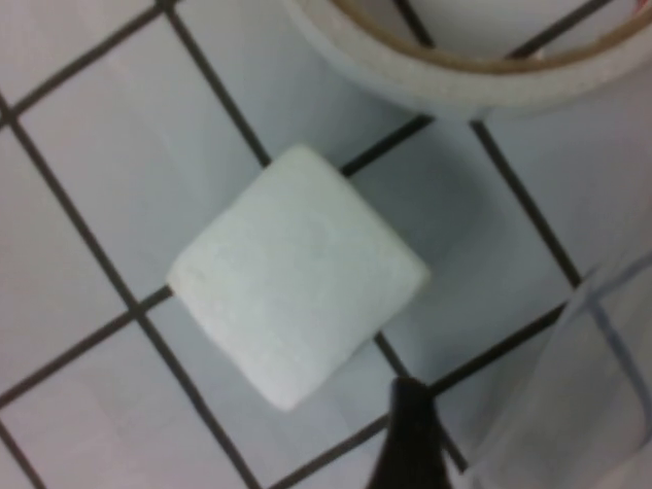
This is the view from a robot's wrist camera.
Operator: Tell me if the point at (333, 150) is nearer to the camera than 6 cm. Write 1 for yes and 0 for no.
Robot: 0
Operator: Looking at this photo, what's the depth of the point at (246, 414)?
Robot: 15.4 cm.
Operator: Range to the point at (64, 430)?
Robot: That's 15.6 cm.
